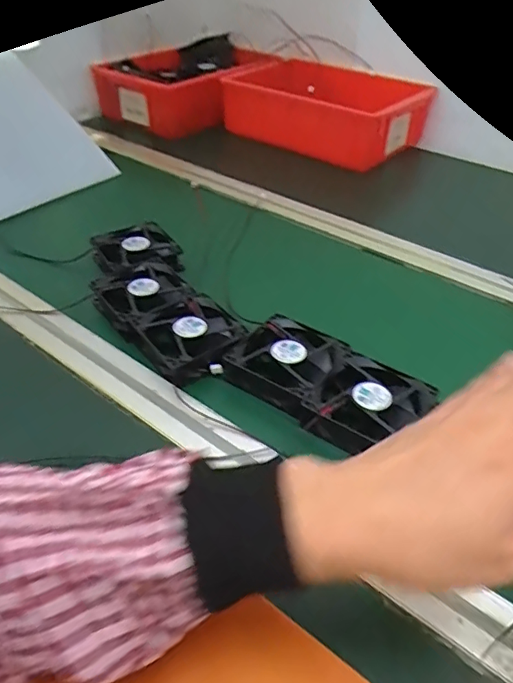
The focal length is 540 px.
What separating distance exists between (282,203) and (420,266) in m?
0.20

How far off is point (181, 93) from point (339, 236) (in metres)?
0.37

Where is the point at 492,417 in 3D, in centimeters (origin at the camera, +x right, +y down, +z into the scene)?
(10.7, 3.5, 24.3)

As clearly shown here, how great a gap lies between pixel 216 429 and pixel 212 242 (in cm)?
27.5

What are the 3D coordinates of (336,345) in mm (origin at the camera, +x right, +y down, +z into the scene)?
(68, 3, 457)

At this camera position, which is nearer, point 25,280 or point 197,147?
point 25,280

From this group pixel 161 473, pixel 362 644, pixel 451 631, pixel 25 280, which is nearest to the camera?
pixel 161 473

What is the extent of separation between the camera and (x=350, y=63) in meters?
0.88

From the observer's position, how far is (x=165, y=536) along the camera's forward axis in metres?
0.23

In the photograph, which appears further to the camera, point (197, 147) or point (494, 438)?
point (197, 147)

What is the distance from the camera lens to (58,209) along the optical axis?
2.357 ft

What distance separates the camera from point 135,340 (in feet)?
1.64

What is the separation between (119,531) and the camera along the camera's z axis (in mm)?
231

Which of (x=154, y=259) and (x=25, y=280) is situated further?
(x=25, y=280)

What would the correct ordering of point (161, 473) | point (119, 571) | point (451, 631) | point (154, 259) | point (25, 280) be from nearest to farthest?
point (119, 571), point (161, 473), point (451, 631), point (154, 259), point (25, 280)

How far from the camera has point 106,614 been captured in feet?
0.73

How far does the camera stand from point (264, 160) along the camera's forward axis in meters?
0.89

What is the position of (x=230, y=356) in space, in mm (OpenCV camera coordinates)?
(-22, 12, 444)

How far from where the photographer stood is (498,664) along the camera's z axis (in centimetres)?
28.7

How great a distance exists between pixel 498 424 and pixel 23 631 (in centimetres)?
22.3

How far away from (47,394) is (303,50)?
0.73 m

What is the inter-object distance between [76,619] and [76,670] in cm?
2.0

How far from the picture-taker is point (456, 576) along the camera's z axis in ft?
0.73
